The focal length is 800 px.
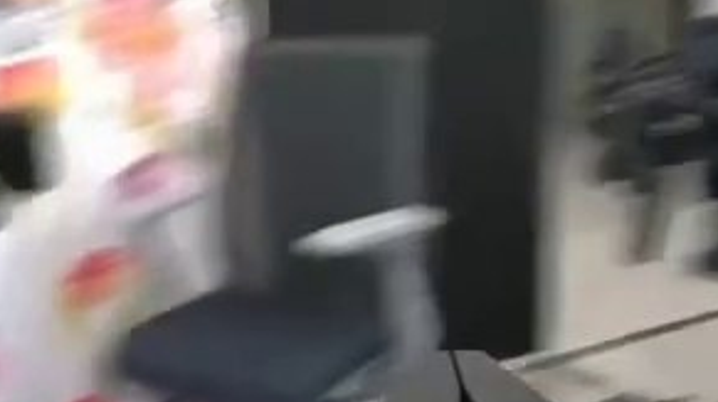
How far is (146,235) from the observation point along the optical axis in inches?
57.80

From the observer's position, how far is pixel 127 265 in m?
1.447

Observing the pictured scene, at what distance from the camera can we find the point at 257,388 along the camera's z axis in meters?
1.215

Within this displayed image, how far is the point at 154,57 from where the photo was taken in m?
1.465

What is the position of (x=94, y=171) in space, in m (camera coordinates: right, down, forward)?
(-0.462, -0.050, 1.404)

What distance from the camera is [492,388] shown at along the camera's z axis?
0.090m

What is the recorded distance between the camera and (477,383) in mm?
92

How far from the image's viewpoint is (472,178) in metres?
2.210

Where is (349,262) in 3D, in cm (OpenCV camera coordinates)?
(-1.7, 10.7, 136.5)

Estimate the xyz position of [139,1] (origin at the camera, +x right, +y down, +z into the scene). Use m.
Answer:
(-0.390, -0.353, 1.439)

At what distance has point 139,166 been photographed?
145.6 cm

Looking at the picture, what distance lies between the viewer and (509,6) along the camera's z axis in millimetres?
2235
